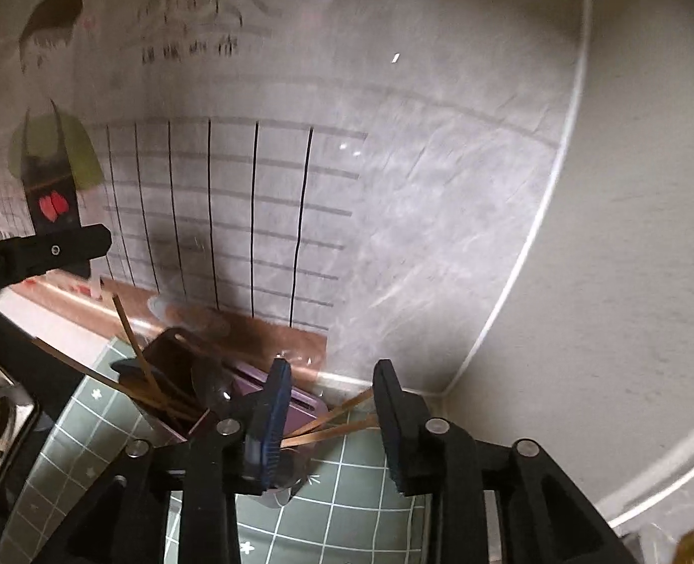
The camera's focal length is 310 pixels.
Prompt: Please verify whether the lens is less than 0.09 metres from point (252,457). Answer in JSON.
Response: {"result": true}

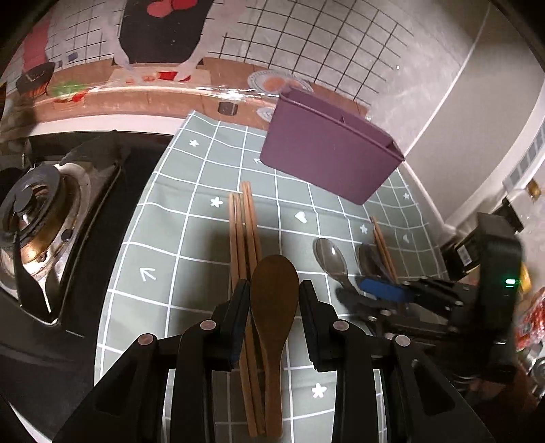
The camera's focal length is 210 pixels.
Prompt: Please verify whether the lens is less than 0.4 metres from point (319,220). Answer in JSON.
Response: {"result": true}

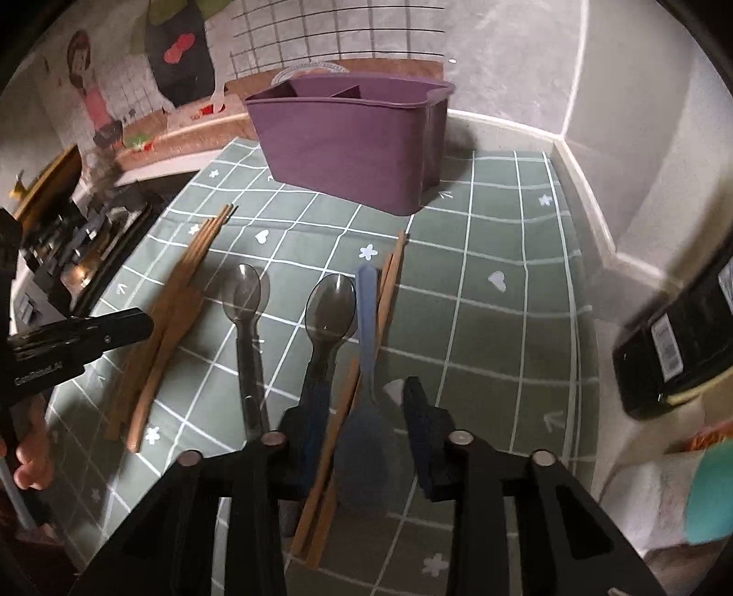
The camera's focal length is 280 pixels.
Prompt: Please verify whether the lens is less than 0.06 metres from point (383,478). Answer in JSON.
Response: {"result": false}

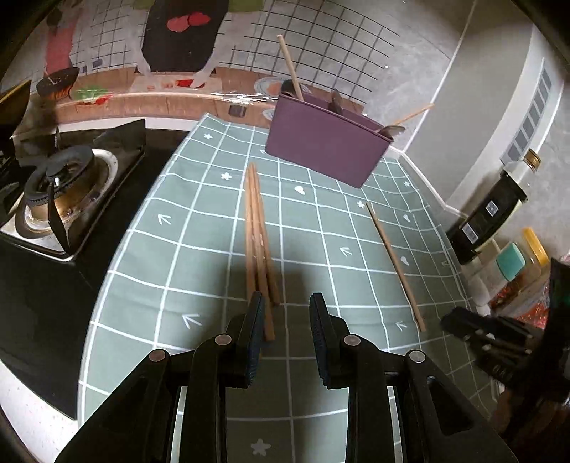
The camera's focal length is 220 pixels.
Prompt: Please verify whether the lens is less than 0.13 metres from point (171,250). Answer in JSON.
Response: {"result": false}

